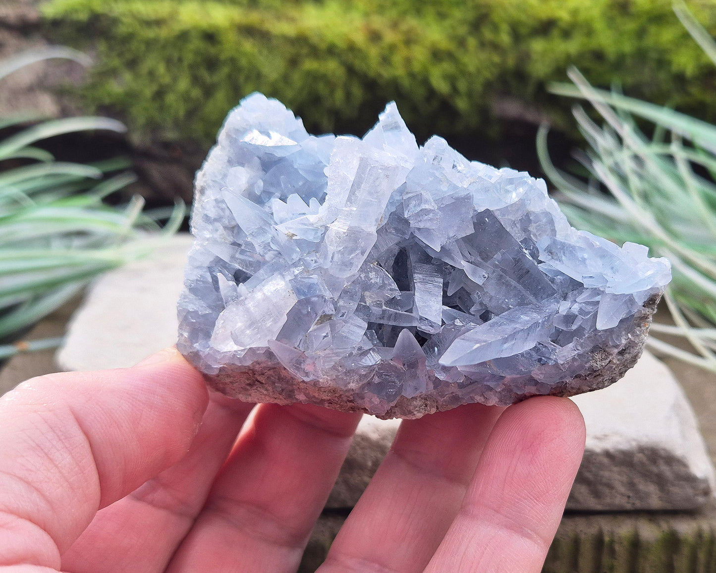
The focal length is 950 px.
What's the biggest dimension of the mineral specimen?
approximately 9.1 centimetres
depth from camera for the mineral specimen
approximately 19.3 centimetres
